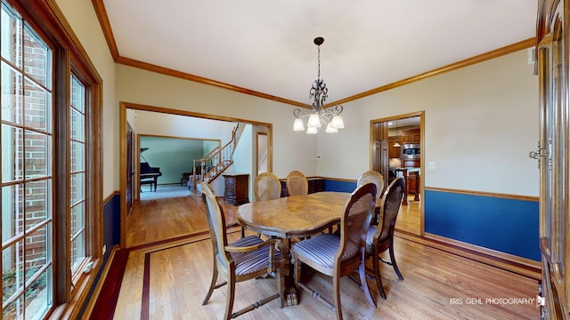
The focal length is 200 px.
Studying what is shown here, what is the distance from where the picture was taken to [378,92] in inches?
147

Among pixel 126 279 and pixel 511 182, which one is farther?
pixel 511 182

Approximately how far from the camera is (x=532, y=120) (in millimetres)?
2297

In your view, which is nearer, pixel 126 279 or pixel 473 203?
pixel 126 279

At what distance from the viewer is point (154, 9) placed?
1.84 meters

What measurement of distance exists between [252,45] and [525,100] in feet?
10.6

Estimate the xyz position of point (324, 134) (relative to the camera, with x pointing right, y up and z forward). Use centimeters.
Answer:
(94, 60, 482)

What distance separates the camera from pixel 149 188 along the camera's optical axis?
29.2ft

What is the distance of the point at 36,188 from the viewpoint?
1.12 metres

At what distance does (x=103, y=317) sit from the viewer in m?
1.56

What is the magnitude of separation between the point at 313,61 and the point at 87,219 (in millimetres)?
3025

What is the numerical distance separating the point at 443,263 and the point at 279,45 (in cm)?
319

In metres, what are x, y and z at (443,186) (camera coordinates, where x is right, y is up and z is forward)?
(2.35, -0.39, 2.99)

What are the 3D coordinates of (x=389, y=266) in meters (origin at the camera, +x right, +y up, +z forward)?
(1.20, -1.22, 2.32)

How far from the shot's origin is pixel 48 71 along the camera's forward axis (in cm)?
122

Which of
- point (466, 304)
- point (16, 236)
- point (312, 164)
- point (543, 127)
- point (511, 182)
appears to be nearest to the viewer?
point (16, 236)

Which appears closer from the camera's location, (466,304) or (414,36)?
(466,304)

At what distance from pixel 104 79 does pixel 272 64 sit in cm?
193

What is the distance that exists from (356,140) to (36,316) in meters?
4.31

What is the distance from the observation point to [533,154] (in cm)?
115

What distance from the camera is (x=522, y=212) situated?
93.0 inches

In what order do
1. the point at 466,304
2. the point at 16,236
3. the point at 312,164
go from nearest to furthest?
the point at 16,236
the point at 466,304
the point at 312,164

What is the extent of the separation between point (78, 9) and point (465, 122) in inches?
163
